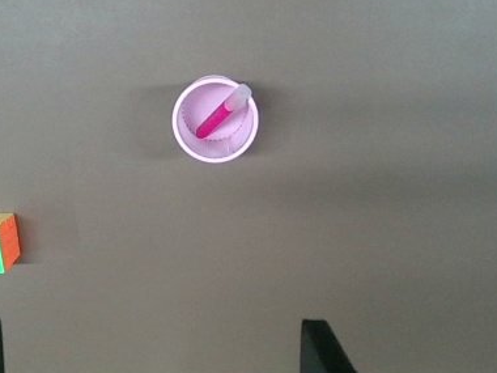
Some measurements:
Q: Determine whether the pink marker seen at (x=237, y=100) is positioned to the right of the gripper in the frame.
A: yes
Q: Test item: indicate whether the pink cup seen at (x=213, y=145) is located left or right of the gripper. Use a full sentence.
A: To reach the pink cup seen at (x=213, y=145), the hand has to go right.
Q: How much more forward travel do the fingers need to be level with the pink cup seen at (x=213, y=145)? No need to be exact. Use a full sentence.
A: Along the tool axis, the pink cup seen at (x=213, y=145) sits beyond the tool tip by 45 cm.
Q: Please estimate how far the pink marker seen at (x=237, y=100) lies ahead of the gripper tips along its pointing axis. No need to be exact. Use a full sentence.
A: Ignoring sideways offset, the pink marker seen at (x=237, y=100) is ahead of the fingertips along the gripper's axis by 37 cm.
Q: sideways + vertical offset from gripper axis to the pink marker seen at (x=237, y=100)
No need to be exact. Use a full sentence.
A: In the tool frame, pointing the fingers straight at the pink marker seen at (x=237, y=100) calls for a shift of 6 cm right and 9 cm up.
